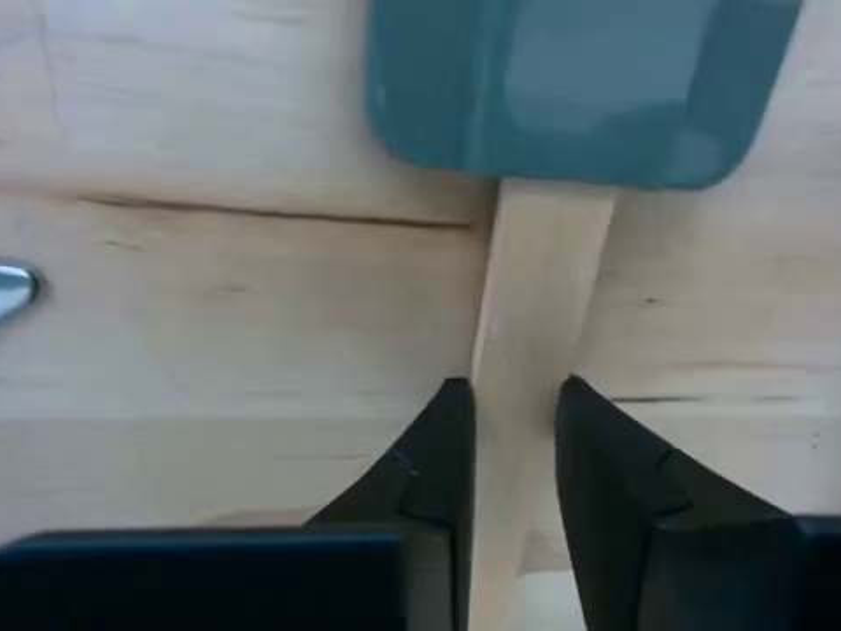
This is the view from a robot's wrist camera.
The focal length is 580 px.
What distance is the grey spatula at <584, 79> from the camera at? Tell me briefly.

Somewhere near 3.0 inches.

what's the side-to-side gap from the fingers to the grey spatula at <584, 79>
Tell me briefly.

Best guess: 0.2 inches right.

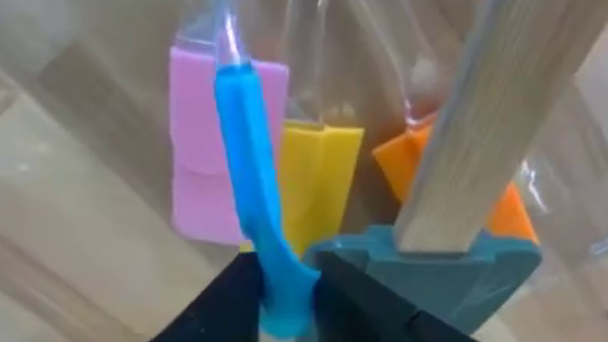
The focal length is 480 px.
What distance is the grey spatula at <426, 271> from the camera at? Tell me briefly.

Somewhere near 4.6 inches.

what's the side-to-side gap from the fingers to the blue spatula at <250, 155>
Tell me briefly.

Best guess: 0.4 inches left.

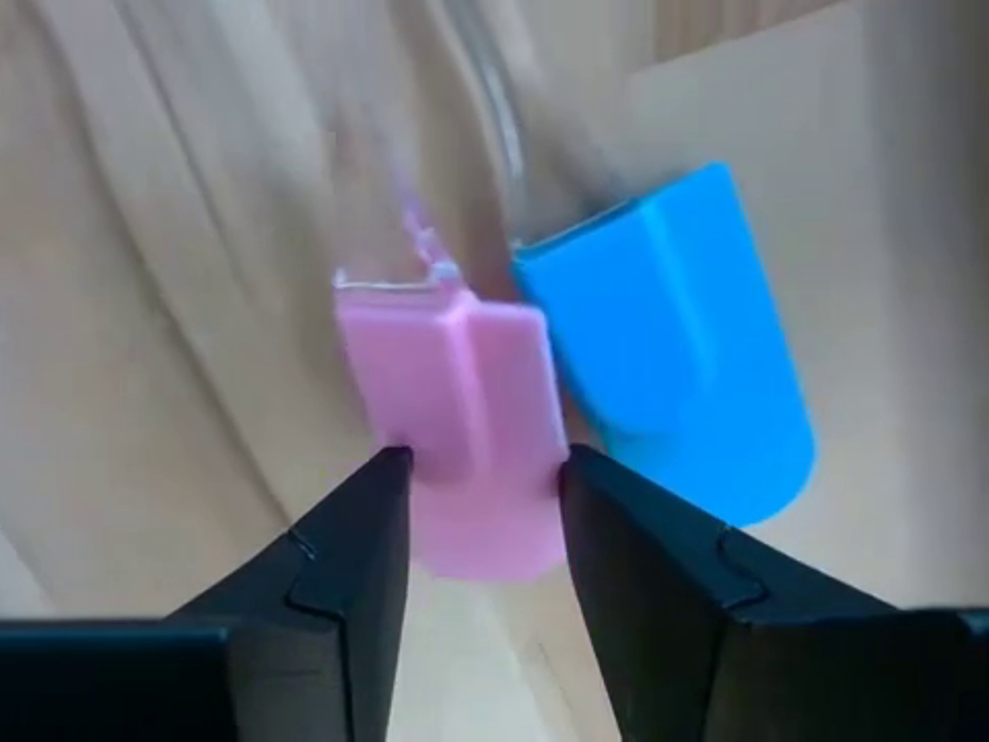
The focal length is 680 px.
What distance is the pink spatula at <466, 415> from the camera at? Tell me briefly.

Somewhere near 4.0 inches.

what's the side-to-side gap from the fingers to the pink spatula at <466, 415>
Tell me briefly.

Best guess: 0.2 inches left.

